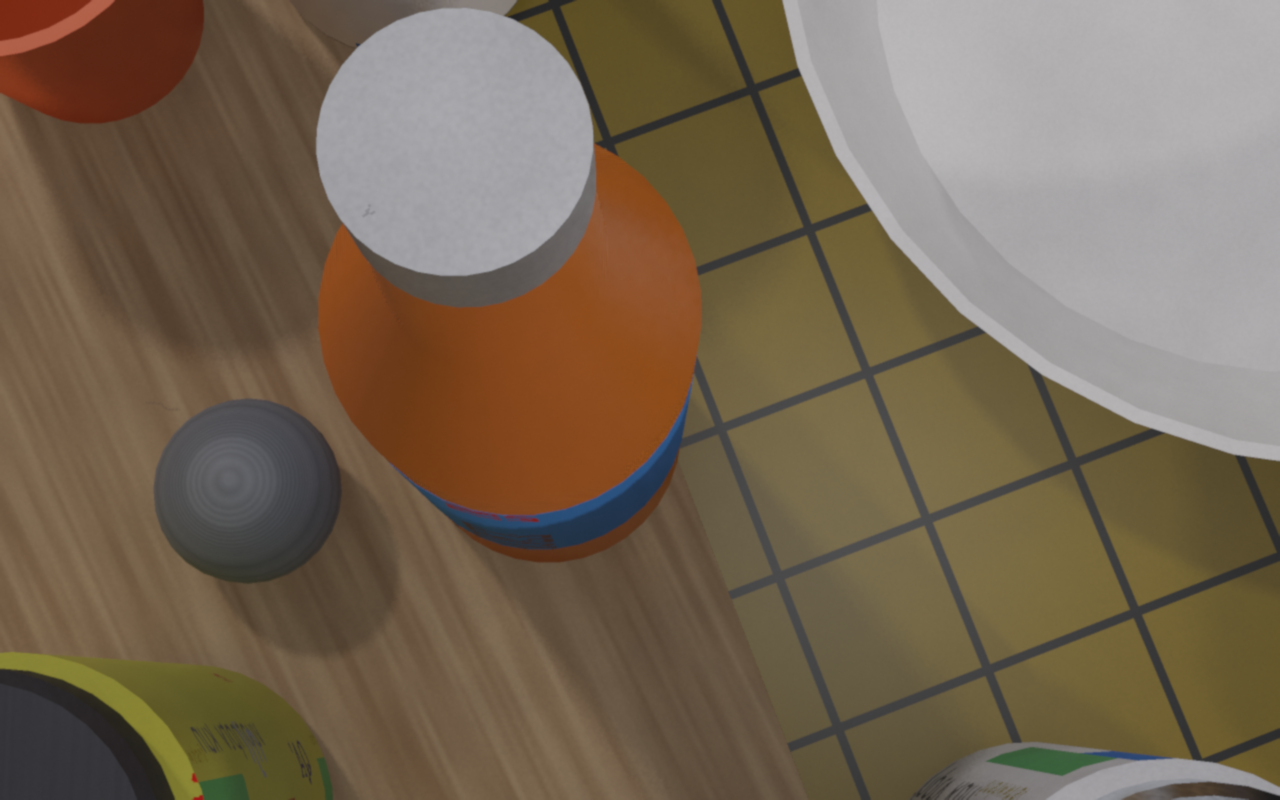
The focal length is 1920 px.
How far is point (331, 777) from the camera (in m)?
0.425
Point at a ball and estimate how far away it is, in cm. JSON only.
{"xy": [247, 491], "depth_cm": 39.5}
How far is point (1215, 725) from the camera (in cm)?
42.7
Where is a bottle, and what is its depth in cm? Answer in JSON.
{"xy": [501, 288], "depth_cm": 21.5}
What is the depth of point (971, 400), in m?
0.438
